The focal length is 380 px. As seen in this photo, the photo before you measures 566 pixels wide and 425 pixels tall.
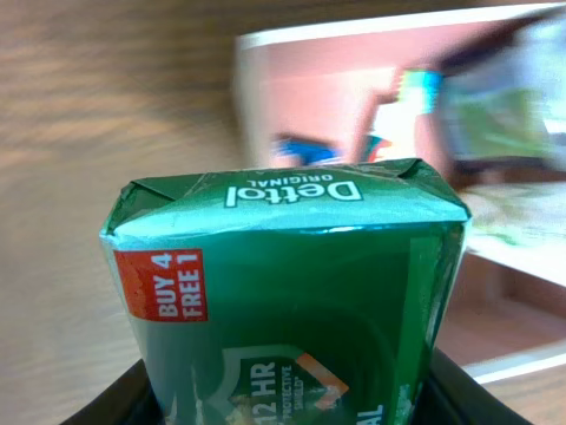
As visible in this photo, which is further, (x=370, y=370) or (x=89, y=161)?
(x=89, y=161)

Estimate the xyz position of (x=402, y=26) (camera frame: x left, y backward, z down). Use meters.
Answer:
(-0.060, -0.192, -0.093)

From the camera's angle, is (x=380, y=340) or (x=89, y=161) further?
(x=89, y=161)

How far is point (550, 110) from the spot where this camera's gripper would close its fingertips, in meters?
0.180

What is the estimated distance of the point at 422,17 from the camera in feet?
0.634

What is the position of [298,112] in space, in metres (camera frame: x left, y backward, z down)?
(-0.011, -0.267, -0.069)

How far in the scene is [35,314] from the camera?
0.825 feet

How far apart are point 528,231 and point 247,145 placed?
0.176 metres

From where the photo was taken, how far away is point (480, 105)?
0.225 metres

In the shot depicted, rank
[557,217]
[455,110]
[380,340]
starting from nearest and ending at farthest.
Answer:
1. [380,340]
2. [557,217]
3. [455,110]

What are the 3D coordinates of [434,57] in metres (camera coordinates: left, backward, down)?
(-0.103, -0.259, -0.105)

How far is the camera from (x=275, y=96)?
263 millimetres

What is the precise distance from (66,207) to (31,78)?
0.083m

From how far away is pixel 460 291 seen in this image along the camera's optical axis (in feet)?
0.982

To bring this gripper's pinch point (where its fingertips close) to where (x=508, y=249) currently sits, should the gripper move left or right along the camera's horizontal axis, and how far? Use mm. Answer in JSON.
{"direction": "right", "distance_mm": 130}

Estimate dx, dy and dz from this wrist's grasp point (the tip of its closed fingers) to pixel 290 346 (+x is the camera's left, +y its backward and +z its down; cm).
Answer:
(-0.3, 3.6, -1.3)

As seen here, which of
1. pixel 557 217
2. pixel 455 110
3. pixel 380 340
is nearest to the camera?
pixel 380 340

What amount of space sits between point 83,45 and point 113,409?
0.250m

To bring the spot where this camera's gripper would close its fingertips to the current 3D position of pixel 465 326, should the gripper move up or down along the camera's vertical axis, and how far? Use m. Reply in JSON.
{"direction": "down", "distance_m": 0.045}

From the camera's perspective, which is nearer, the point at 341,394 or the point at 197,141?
the point at 341,394

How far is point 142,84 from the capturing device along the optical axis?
24.9 cm

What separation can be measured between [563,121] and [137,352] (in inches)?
11.37

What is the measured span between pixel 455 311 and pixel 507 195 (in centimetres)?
11.3

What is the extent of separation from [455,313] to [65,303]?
27.9 centimetres

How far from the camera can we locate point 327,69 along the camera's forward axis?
25.3 cm

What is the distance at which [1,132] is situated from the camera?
9.37 inches

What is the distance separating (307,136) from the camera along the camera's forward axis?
27.0 cm
